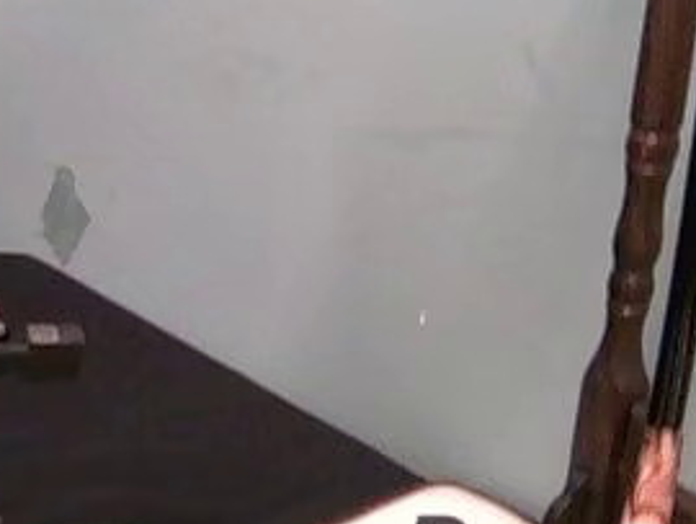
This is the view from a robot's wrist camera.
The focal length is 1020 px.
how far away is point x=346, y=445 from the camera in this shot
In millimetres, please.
522 mm
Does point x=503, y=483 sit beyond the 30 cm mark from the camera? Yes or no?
Yes
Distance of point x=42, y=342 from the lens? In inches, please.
12.4 in
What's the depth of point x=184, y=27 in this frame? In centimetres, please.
57.4 cm
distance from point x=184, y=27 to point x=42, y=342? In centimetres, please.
30.6 cm
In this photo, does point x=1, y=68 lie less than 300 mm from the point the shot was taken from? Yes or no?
No
